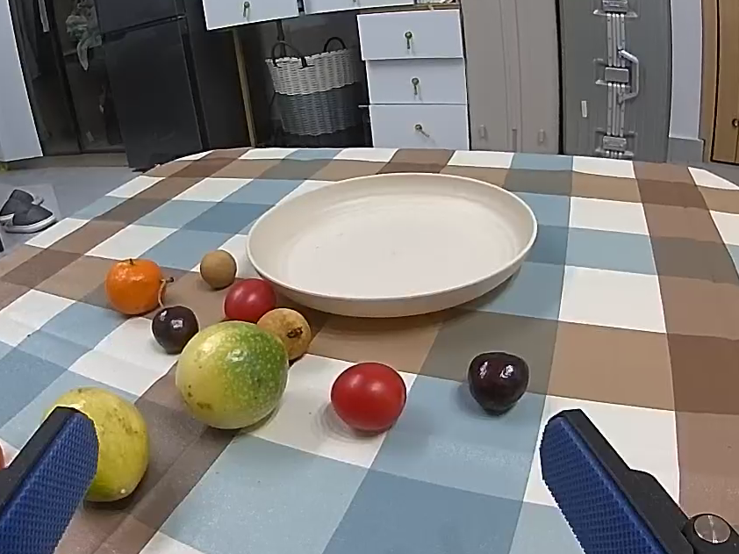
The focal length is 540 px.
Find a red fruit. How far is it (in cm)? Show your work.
Location: (369, 392)
Endpoints: (344, 370), (395, 421)
Apparent size = sqrt((395 - 344)**2 + (421 - 370)**2) = 72 px
Actual size ~ 3.3 cm
Depth = focal length * actual size / apparent size = 540 * 3.3 / 72 = 24.8 cm
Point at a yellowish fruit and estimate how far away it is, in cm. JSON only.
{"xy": [120, 428], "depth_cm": 21.3}
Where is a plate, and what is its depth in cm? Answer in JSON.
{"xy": [383, 246], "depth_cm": 41.4}
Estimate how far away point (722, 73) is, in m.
1.653
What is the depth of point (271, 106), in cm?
229.4
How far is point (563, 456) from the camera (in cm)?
9.4
